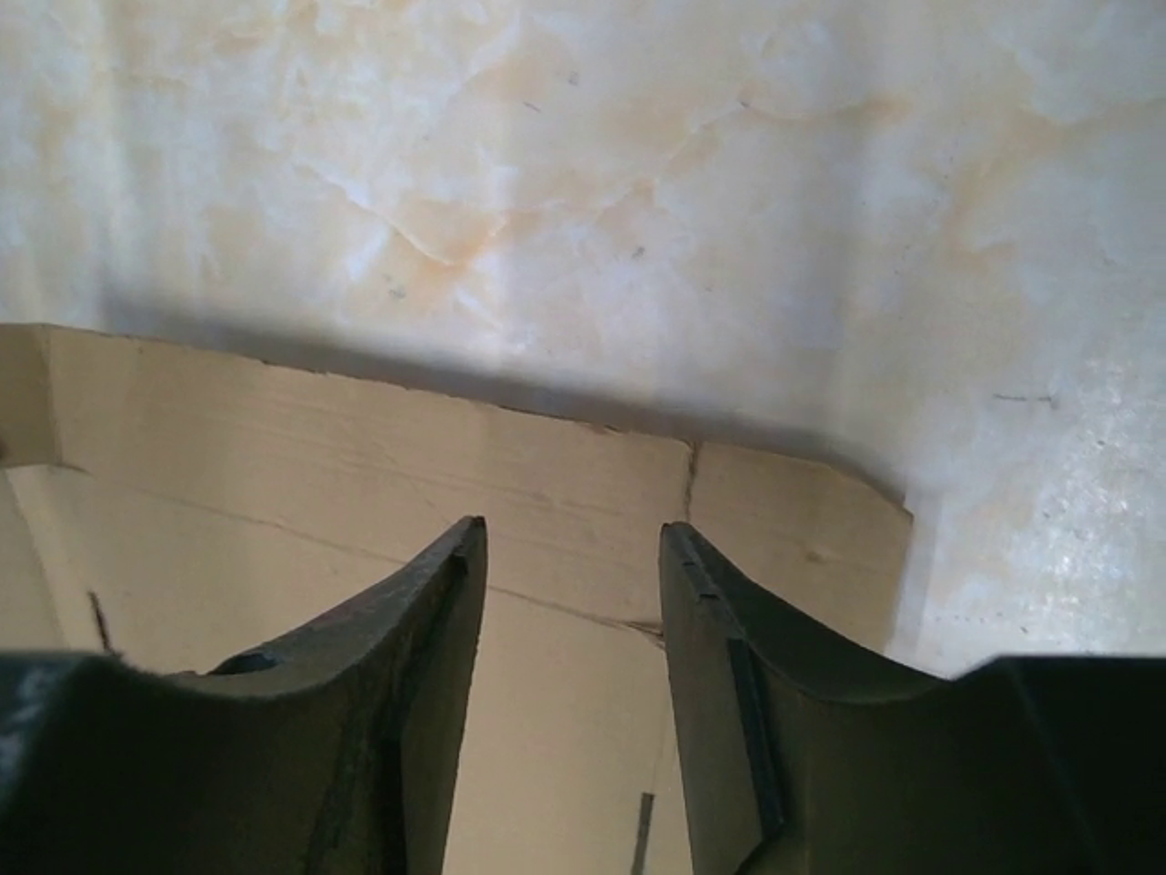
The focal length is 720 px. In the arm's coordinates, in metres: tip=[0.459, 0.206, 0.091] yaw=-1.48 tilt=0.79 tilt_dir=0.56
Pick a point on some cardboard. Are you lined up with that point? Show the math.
Cardboard: at (195, 500)
Spot straight below the gripper: (657, 478)
Gap right in the picture ≈ -0.181 m
Gap up in the picture ≈ -0.025 m
Picture right, in the arm's axes = (cos(yaw), sin(yaw)) = (cos(-1.48), sin(-1.48)) = (0.091, -0.996)
Picture up, in the arm's axes = (-sin(yaw), cos(yaw)) = (0.996, 0.091)
Move = gap right × picture right + gap up × picture up = -0.181 × (0.091, -0.996) + (-0.025) × (0.996, 0.091) = (-0.041, 0.178) m
New position = tip + move = (0.459, 0.206) + (-0.041, 0.178) = (0.418, 0.384) m
Length of the move = √((-0.041)² + 0.178²) = 0.183 m
Lined up (within 0.02 m)? 0.183 ≥ 0.02, so no
